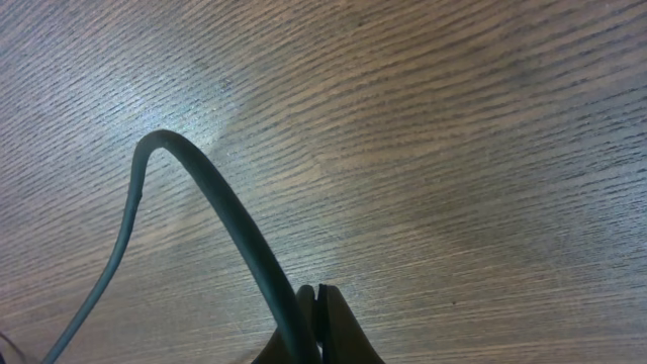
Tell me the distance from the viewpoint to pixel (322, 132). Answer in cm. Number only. 12.3
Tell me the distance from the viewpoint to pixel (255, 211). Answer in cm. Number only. 14.1
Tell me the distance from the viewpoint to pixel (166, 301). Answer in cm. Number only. 17.4
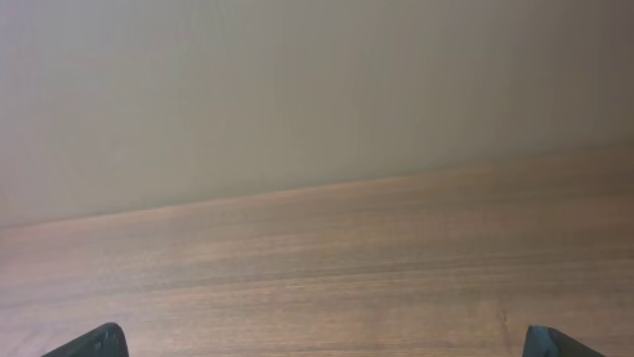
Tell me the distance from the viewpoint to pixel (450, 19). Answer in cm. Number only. 53.8
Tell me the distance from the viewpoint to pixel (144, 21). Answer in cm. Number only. 59.7
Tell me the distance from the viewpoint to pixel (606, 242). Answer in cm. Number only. 38.0
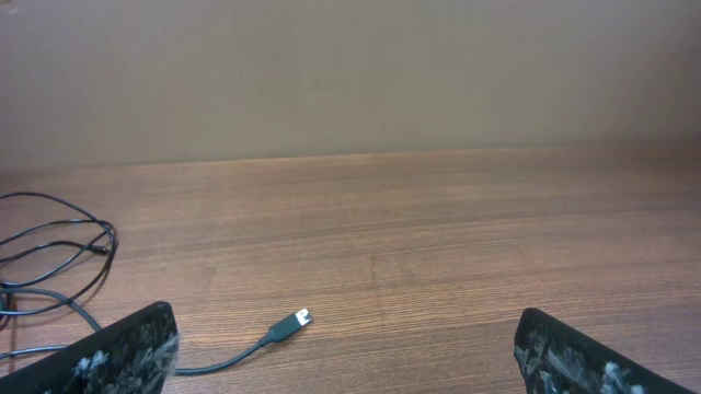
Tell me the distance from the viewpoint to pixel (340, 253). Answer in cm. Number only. 39.3
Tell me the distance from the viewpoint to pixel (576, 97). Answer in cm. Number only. 64.6
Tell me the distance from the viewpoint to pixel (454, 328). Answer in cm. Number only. 30.4
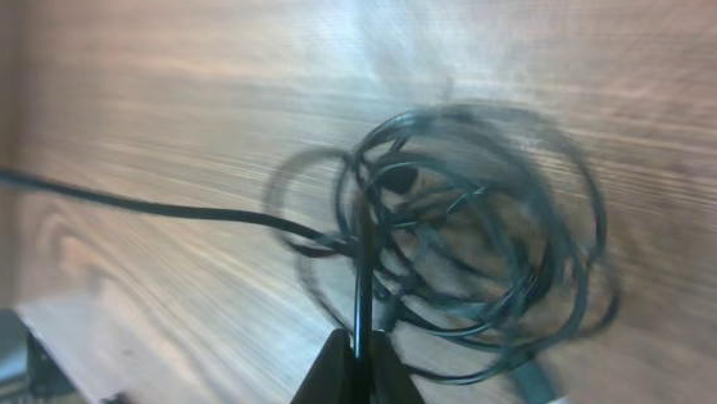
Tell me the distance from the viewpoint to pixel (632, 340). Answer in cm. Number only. 16.7
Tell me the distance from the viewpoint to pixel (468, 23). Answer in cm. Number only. 20.3
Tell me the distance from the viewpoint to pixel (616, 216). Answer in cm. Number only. 16.9
